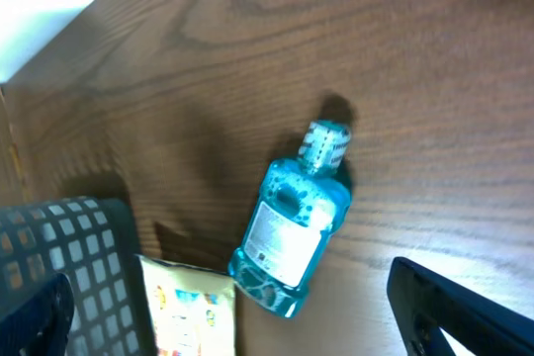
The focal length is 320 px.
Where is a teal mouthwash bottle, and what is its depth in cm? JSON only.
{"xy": [304, 203], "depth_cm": 24.8}
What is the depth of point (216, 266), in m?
0.37
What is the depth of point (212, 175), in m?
0.35
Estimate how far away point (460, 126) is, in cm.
20.9
